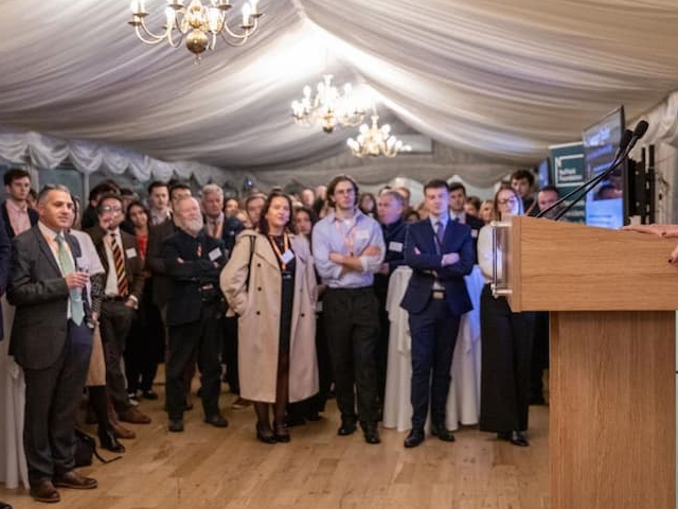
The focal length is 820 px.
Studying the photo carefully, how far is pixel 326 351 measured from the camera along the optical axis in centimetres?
639

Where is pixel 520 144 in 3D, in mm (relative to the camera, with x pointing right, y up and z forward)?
(2457, 1483, 11009)

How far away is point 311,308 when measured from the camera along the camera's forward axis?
564 cm

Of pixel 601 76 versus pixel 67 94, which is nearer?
pixel 601 76

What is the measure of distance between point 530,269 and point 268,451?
405 centimetres

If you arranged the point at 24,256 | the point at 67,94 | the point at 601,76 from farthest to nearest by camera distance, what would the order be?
the point at 67,94 → the point at 601,76 → the point at 24,256

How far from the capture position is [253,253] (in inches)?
217

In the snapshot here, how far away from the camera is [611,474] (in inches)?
64.6

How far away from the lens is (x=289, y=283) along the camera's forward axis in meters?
5.55

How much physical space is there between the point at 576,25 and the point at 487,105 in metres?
3.66

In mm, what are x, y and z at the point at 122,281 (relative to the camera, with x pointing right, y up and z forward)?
(-1498, -186, 5810)

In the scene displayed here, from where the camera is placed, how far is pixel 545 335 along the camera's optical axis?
282 inches

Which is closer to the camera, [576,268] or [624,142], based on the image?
[576,268]

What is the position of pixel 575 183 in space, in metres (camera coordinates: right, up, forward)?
(2.32, 0.69, 7.97)

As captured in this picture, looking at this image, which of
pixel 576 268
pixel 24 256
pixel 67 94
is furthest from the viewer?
pixel 67 94

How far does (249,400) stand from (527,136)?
5.58 m

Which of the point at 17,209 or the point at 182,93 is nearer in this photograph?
the point at 17,209

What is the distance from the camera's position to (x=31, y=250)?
4229 millimetres

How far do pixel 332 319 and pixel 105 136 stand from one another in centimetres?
600

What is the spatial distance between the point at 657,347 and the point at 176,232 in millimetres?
4839

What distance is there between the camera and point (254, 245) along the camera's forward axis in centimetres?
551

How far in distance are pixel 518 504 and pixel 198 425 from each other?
2.67 metres

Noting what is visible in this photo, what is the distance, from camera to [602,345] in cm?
165
